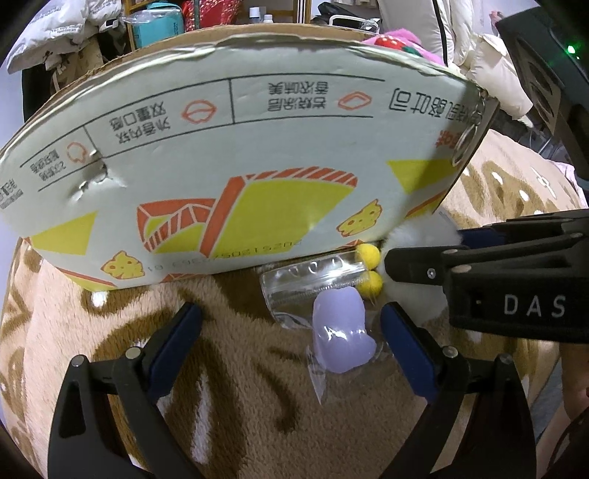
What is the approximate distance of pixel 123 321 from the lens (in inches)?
4.06

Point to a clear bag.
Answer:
(305, 279)

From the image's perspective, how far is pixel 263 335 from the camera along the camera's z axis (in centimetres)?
11.2

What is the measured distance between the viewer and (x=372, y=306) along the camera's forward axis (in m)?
0.119

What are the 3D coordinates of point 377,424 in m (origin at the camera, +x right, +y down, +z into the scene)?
(0.046, 0.098, 0.084)

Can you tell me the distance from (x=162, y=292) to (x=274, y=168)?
9.9cm

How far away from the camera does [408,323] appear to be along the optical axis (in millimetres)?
84

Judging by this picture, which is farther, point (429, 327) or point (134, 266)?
point (429, 327)

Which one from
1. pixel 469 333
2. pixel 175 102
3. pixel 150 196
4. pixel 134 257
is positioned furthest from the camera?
pixel 469 333

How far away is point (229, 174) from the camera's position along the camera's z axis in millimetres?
67

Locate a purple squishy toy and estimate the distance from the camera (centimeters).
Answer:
(340,331), 9.8 centimeters

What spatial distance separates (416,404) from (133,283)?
0.579 feet

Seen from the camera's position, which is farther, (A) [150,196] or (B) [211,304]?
(B) [211,304]

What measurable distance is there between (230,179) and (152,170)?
1.00 inches

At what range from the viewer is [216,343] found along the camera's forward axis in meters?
0.108

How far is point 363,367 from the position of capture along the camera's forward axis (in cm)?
10.3

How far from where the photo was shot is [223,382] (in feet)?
0.319

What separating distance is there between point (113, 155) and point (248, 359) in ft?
0.353

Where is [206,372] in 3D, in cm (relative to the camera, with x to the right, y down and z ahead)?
(-4.5, 6.9, 9.9)
